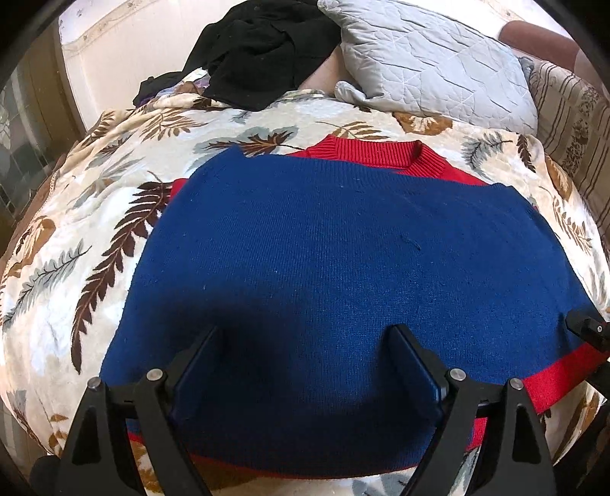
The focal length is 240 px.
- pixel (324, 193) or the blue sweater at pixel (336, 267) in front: the blue sweater at pixel (336, 267)
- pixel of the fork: not in the image
